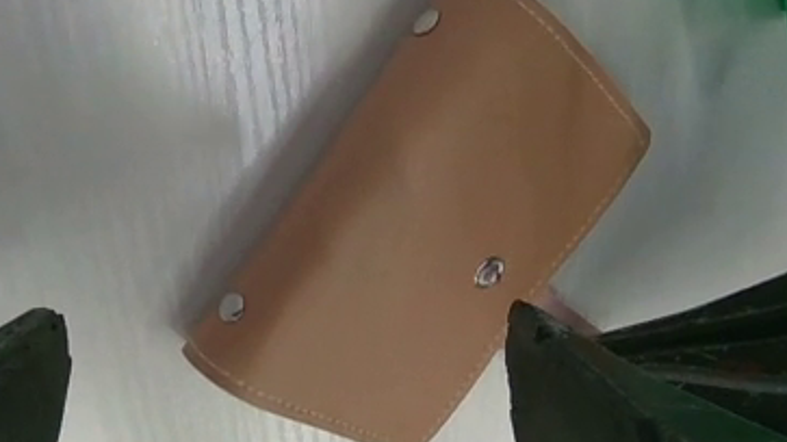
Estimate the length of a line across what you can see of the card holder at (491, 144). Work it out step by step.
Real size ≈ 10.3 cm
Opposite edges: (292, 417), (569, 35)
Apparent size = √((569 − 292)² + (417 − 35)²) = 472 px
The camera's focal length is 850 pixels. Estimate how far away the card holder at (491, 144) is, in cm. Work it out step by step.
Distance = focal length × real size ÷ apparent size = 850 × 10.3 ÷ 472 = 18.5 cm
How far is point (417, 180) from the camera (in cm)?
18.1
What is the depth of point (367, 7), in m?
0.181
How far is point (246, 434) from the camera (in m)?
0.213
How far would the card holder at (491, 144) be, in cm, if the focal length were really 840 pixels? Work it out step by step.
Distance = focal length × real size ÷ apparent size = 840 × 10.3 ÷ 472 = 18.3 cm
